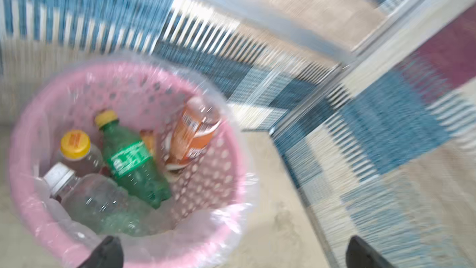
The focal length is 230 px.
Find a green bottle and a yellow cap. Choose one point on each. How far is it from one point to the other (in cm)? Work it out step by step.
Green bottle: at (138, 176), depth ~ 33.3 cm
Yellow cap: at (75, 142), depth ~ 27.2 cm
Offset in the image plane ~ 7.2 cm
Depth offset = 33.3 - 27.2 = 6.1 cm
Total distance = sqrt(offset in the image plane**2 + depth offset**2) = sqrt(7.2**2 + 6.1**2) = 9.4 cm
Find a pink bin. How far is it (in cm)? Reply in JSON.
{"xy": [135, 84], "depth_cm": 35.3}
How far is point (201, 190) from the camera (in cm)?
37.6
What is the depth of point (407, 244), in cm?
57.5
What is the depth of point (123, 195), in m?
0.304
